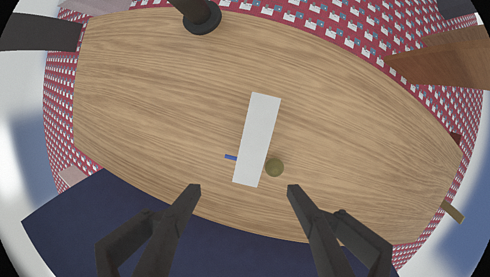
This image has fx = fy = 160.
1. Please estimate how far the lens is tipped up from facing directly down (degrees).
16 deg
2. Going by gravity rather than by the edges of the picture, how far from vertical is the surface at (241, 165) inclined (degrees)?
90 deg
